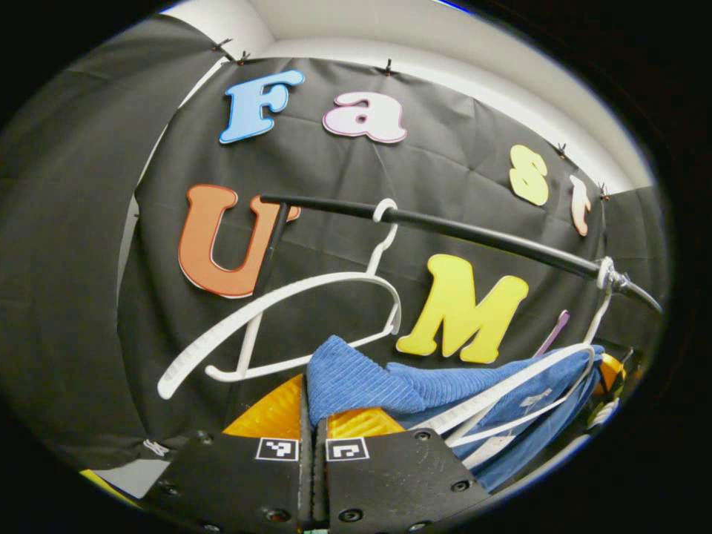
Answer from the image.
As far as I can tell, the black rail at <470, 233> is 7 inches from the camera.
The blue ribbed garment at <374, 382> has a depth from the camera of 4 inches.
The 3D distance between the black rail at <470, 233> and the blue ribbed garment at <374, 382> comes to 6 inches.
